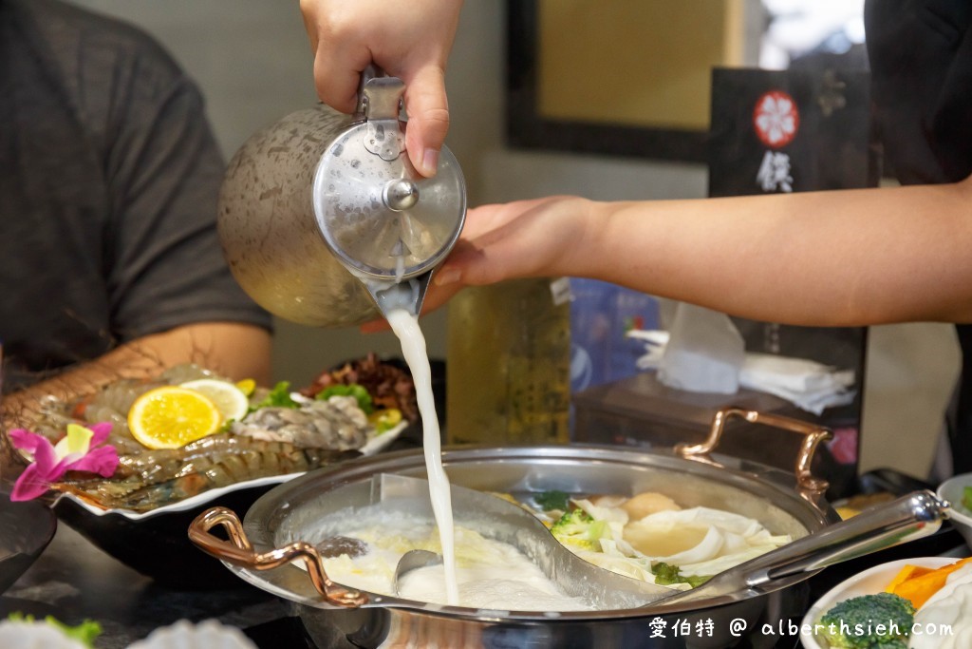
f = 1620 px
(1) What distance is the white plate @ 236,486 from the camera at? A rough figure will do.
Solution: The white plate @ 236,486 sits about 0.95 meters away.
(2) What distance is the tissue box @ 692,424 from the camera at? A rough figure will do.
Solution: The tissue box @ 692,424 sits about 1.15 meters away.
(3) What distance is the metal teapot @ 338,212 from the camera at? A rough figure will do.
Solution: The metal teapot @ 338,212 sits about 0.90 meters away.
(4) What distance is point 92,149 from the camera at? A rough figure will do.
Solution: Point 92,149 sits about 1.62 meters away.
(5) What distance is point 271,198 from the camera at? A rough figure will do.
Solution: Point 271,198 sits about 0.96 meters away.
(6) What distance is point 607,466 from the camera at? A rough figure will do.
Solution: Point 607,466 sits about 1.04 meters away.
